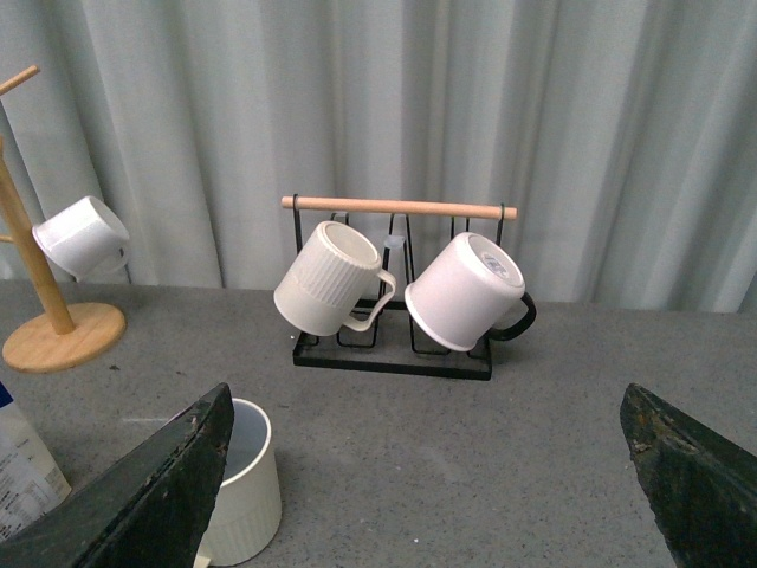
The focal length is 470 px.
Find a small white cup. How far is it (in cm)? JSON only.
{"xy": [85, 236], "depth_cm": 50.7}
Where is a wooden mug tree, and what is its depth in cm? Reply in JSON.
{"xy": [66, 336], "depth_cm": 57.5}
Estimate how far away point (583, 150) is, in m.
0.575
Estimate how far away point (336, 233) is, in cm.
48.1
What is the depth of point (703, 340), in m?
0.591
